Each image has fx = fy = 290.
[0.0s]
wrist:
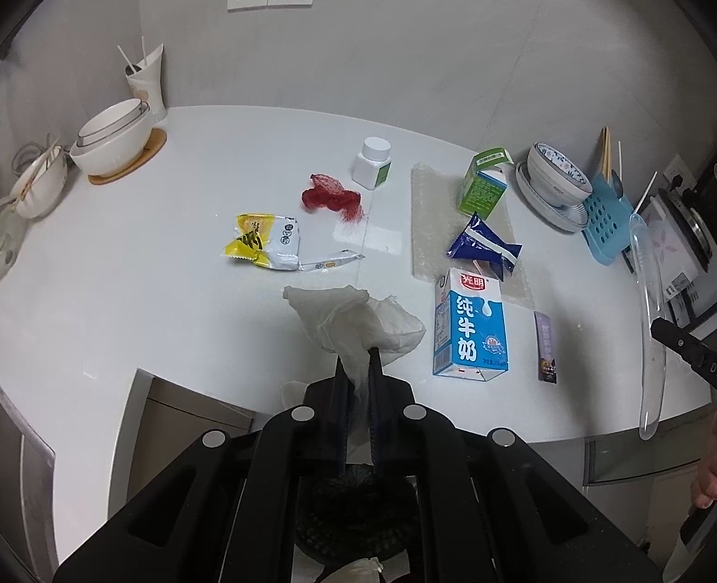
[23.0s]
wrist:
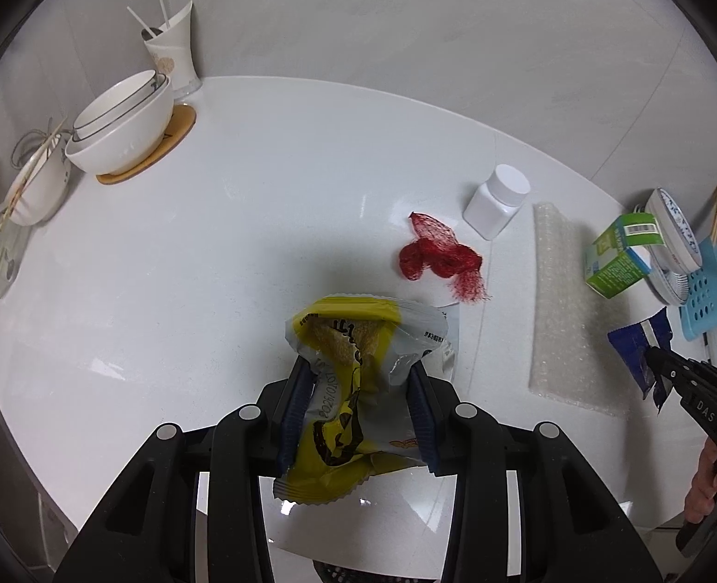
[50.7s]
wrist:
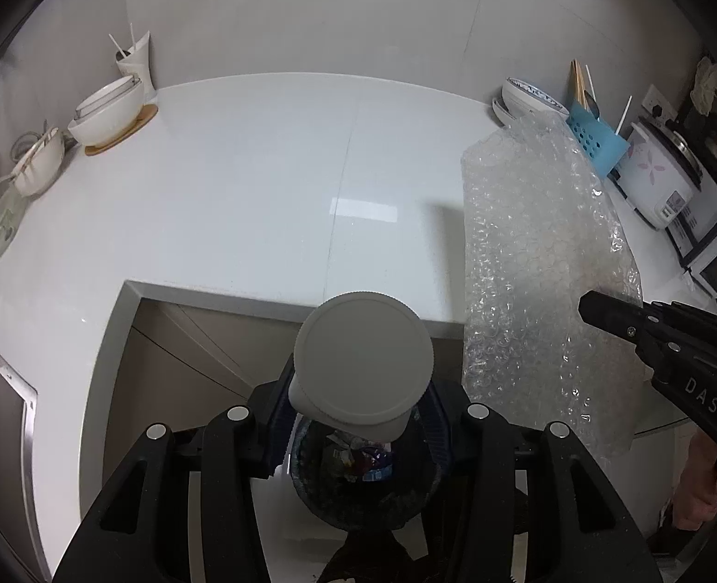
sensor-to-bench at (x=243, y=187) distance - 28.0 cm
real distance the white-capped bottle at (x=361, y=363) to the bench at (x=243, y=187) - 27.9 cm
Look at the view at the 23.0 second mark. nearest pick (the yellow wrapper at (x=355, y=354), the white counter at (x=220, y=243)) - The yellow wrapper
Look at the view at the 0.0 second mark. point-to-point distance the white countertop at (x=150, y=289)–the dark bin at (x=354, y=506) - 69.6 cm
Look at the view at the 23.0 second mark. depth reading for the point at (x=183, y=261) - 22.6 cm
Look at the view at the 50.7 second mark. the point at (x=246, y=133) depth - 33.7 cm
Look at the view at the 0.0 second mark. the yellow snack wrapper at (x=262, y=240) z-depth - 30.1 cm
